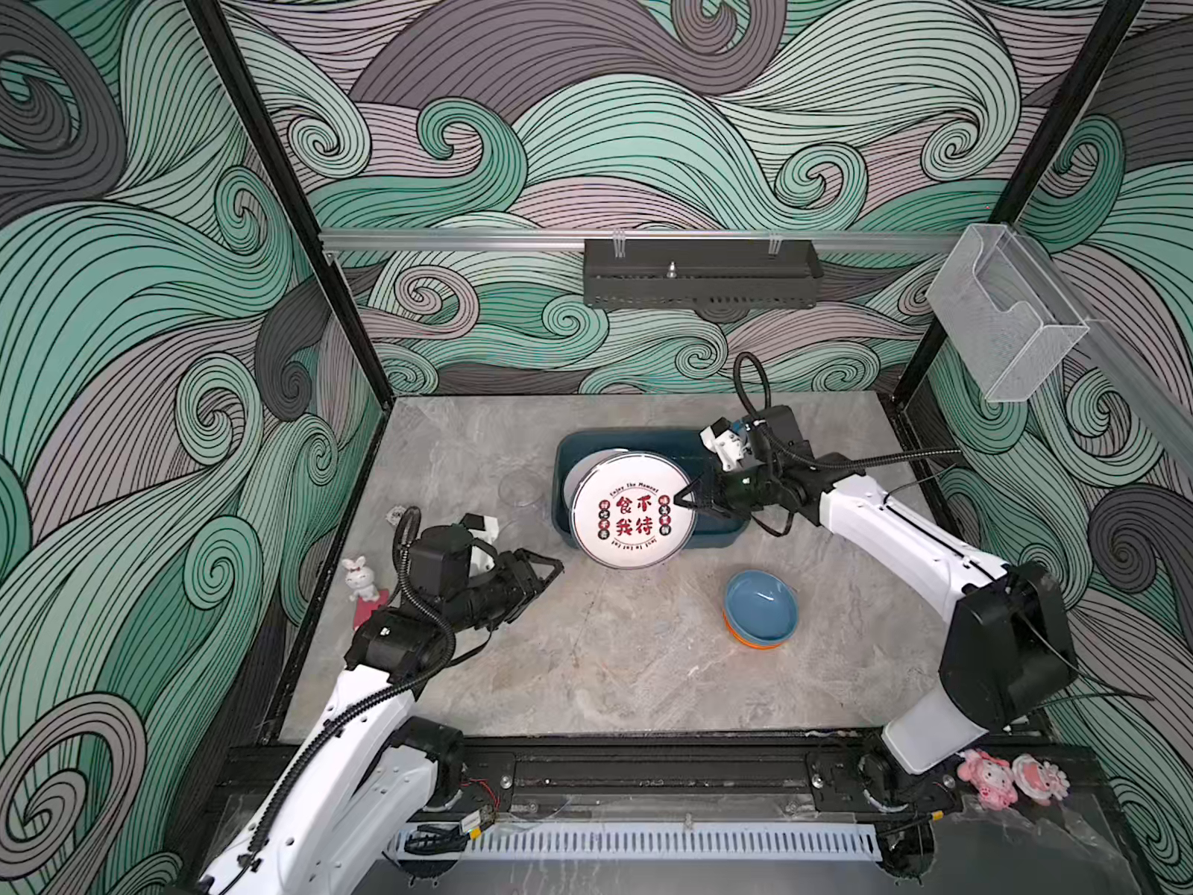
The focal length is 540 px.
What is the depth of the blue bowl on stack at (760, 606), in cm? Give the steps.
Endpoints: (724, 588), (796, 624)
Actual span ≈ 12.0 cm
Span in the image = √((796 - 724)² + (624 - 588)²) = 80 px
Distance from the camera = focal length · actual span / span in the image = 540 · 12.0 / 80 = 81.0 cm
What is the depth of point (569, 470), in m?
1.063
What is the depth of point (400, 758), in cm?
62.1
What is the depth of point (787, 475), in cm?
65.1
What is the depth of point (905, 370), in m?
1.231
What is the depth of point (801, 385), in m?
1.280
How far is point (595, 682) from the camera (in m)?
0.844
